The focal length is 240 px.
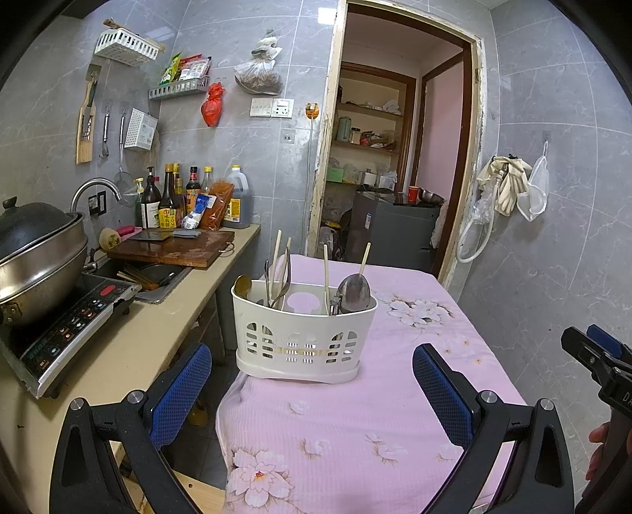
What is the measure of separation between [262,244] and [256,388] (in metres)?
0.812

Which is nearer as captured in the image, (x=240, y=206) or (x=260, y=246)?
(x=240, y=206)

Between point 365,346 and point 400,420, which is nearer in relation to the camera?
point 400,420

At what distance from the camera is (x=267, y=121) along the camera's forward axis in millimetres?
823

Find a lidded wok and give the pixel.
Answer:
[36, 253]

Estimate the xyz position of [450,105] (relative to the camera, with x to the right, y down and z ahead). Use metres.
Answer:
(0.977, -1.202, 1.187)

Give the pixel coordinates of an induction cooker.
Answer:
(59, 332)

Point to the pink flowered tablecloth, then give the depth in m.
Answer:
[356,427], 0.264 m

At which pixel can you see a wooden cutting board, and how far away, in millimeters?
[178, 247], 624 millimeters

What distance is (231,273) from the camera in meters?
1.102

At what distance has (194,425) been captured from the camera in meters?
0.847

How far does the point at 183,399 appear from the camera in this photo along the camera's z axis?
7.5 cm

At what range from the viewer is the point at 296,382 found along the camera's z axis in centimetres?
32.6

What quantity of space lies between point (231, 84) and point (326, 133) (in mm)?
465

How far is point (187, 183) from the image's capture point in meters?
0.898

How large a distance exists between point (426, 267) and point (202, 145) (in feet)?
4.891

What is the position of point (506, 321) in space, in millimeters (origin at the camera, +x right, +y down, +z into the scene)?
(823, 191, 774)

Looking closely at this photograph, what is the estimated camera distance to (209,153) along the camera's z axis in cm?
87.0

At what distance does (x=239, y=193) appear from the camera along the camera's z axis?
86.9cm

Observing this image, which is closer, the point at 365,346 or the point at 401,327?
the point at 365,346

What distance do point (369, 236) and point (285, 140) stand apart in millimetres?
796

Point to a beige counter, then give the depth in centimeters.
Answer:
(130, 348), 30.5 centimeters

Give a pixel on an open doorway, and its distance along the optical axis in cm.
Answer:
(395, 166), 209.0 cm
